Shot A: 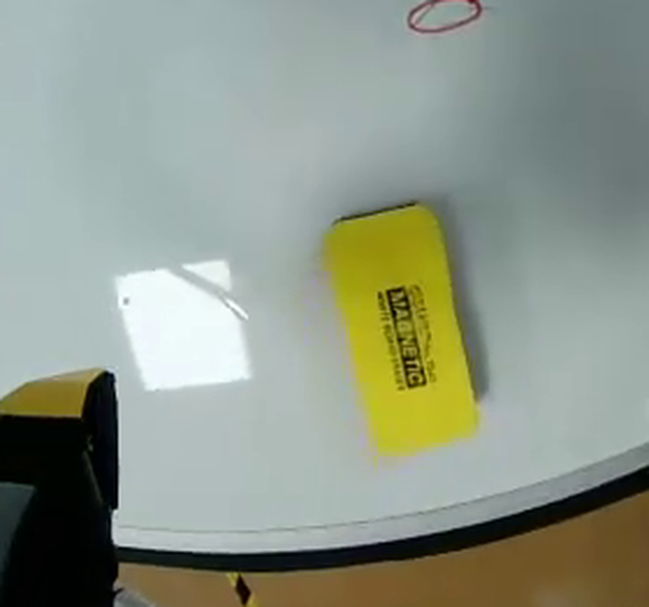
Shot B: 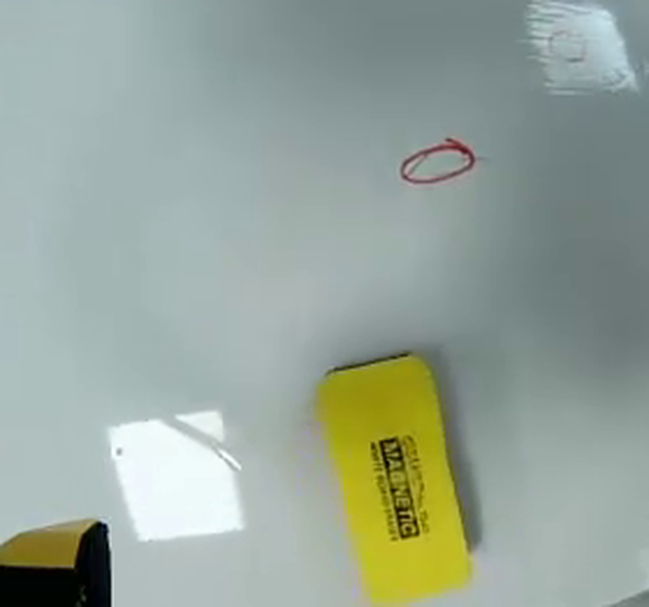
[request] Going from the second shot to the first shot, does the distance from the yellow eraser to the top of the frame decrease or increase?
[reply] Decrease
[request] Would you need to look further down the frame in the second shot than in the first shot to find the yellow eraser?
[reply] Yes
